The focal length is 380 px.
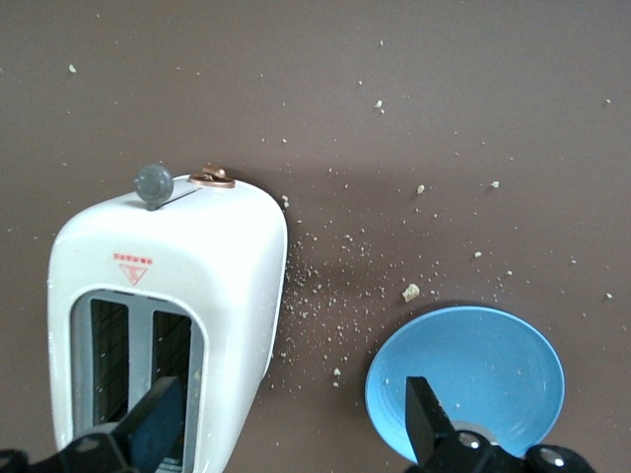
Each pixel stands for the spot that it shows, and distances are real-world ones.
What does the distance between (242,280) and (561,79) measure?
315 mm

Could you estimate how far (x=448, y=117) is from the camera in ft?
1.114

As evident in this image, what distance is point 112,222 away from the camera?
0.222 m

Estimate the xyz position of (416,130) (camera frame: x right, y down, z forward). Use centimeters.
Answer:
(8.8, -9.9, 34.4)

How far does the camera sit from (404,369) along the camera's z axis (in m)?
0.405

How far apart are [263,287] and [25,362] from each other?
36.1 centimetres

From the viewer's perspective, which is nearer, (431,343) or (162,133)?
(162,133)

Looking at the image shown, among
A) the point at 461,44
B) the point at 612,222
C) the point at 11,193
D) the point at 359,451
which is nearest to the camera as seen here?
the point at 461,44

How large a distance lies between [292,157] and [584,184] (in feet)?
0.882

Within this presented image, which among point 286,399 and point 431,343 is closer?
point 431,343

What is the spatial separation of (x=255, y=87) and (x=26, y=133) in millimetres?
235

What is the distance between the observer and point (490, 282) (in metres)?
0.377

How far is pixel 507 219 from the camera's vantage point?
1.180 feet

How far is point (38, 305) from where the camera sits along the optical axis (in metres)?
0.426

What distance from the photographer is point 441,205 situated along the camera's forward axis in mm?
361

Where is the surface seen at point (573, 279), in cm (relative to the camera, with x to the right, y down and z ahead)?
(24.9, 3.8, 37.0)

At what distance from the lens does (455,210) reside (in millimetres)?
361
